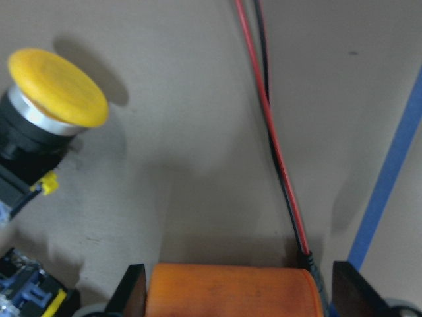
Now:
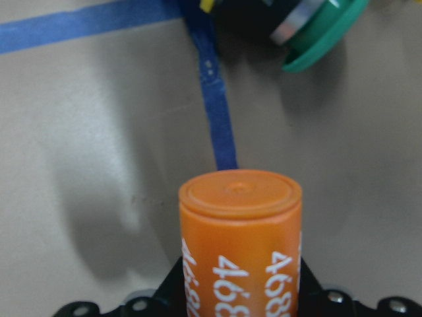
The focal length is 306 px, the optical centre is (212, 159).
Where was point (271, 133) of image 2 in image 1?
out of view
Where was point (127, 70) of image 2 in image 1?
out of view
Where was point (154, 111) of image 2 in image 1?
out of view
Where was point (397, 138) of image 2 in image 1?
out of view
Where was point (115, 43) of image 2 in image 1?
out of view
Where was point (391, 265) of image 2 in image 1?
out of view
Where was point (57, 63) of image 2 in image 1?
out of view
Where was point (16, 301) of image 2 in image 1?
out of view
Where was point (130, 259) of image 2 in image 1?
out of view
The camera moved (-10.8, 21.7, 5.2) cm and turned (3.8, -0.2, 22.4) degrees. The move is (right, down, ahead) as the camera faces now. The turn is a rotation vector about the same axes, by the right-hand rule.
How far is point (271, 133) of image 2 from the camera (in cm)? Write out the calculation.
Same point in image 1: out of view, so can't triangulate
Depth ≈ 13.8 cm
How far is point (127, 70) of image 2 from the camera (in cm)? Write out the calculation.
Same point in image 1: out of view, so can't triangulate
Depth ≈ 12.3 cm
